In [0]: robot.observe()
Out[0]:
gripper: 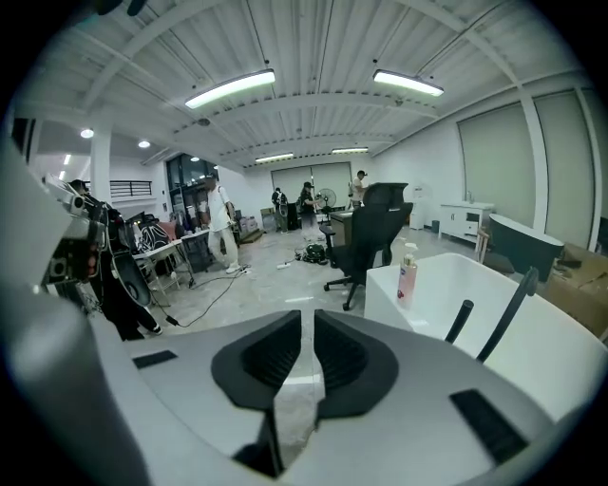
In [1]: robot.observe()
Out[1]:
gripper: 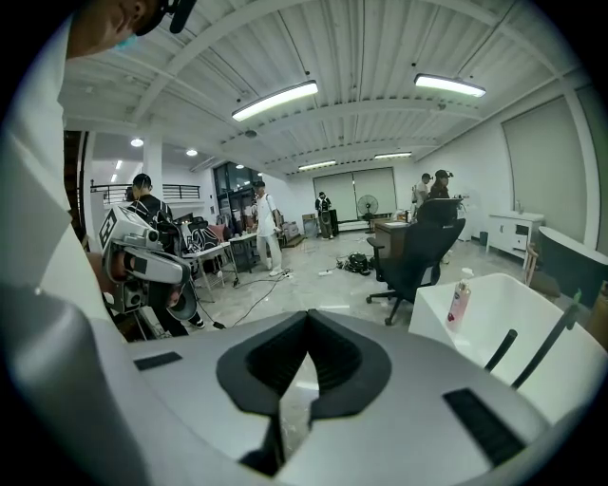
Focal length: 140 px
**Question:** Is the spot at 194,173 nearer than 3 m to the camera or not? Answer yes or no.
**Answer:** No.

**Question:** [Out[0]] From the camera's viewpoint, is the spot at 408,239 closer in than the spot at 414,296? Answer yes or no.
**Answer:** No.

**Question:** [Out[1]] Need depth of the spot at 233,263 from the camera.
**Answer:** 2.54 m.

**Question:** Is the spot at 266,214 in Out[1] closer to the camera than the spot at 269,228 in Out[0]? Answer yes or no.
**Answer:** Yes.

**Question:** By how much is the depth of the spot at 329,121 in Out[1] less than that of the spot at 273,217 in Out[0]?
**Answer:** 3.28 m.

